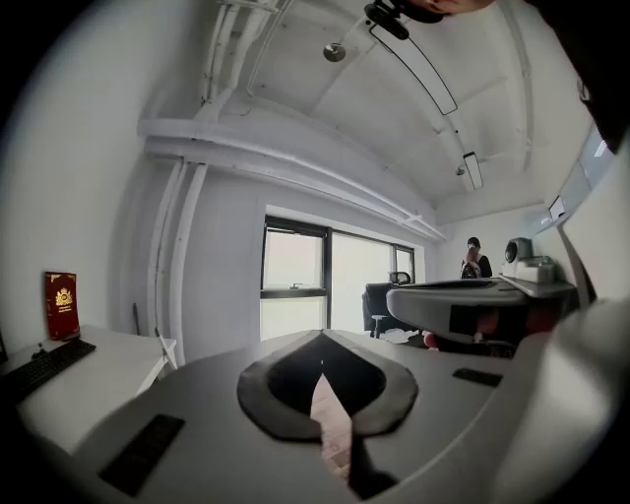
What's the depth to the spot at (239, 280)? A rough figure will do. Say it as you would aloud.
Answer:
one thousand one hundred eighty-seven millimetres
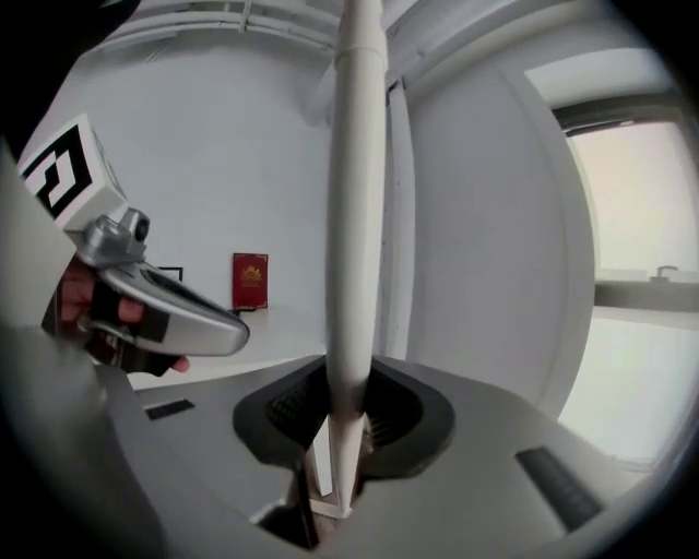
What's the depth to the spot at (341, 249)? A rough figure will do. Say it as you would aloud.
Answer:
sixty-two millimetres
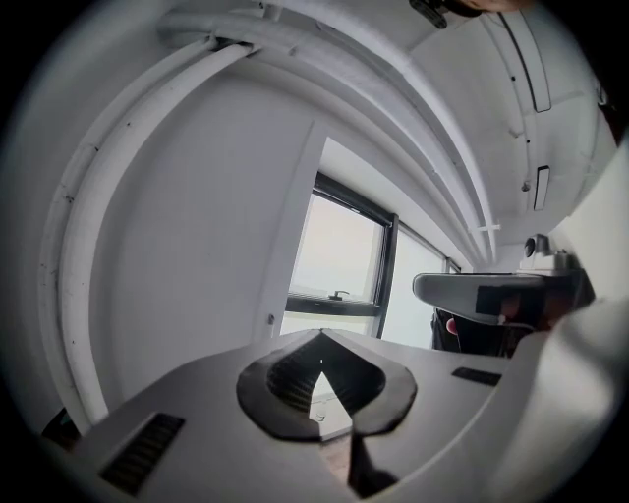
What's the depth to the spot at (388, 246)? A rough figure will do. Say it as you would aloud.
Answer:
one thousand two hundred eight millimetres
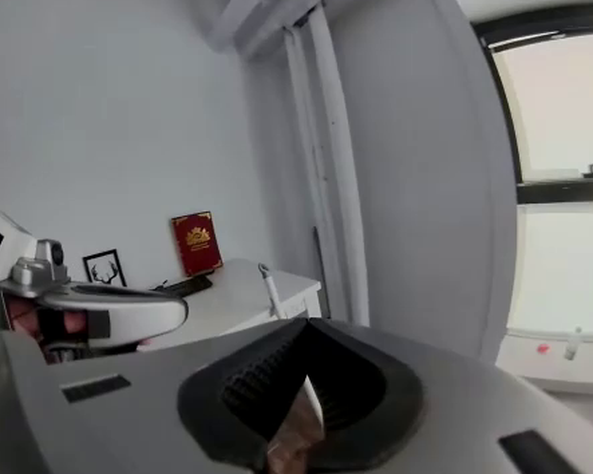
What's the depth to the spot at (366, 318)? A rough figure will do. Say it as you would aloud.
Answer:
nine hundred forty millimetres
